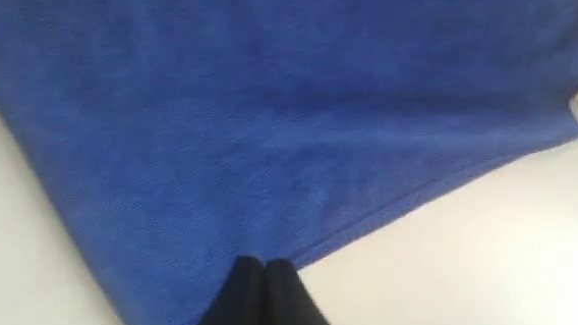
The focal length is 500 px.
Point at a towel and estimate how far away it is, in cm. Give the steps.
Pixel: (274, 94)
Endpoints: (22, 146), (552, 146)
Apparent size = 552 − 22 = 530 px
Physical size ≈ 28.5 cm
Distance from the camera = focal length × physical size / apparent size = 500 × 28.5 / 530 = 26.9 cm
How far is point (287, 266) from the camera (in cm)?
11.0
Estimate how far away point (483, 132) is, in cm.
27.1
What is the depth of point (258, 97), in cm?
25.4
